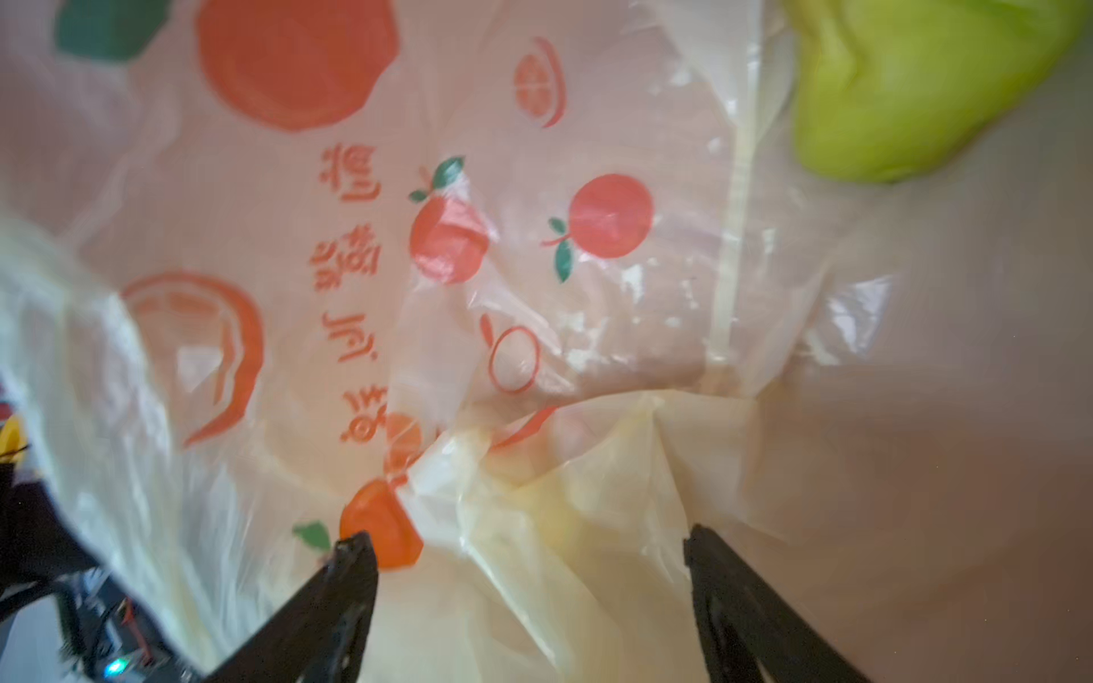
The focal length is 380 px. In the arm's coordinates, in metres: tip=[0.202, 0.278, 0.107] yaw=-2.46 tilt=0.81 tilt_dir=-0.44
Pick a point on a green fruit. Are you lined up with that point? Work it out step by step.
Green fruit: pixel (912, 69)
Going straight down, the gripper lands at: (612, 495)
Error right in the image: about 0.110 m
Error up in the image: about 0.126 m
Image right, in the arm's axes = (cos(yaw), sin(yaw)) = (cos(-2.46), sin(-2.46)) = (-0.777, -0.630)
Image up, in the arm's axes = (-sin(yaw), cos(yaw)) = (0.630, -0.777)
Move = error right * image right + error up * image up = 0.110 * (-0.777, -0.630) + 0.126 * (0.630, -0.777) = (-0.006, -0.167) m
Target = tip + move = (0.202, 0.278) + (-0.006, -0.167) = (0.196, 0.111) m
Length of the move = sqrt((-0.006)^2 + (-0.167)^2) = 0.167 m
Lined up (within 0.02 m)? 0.167 >= 0.02, so no
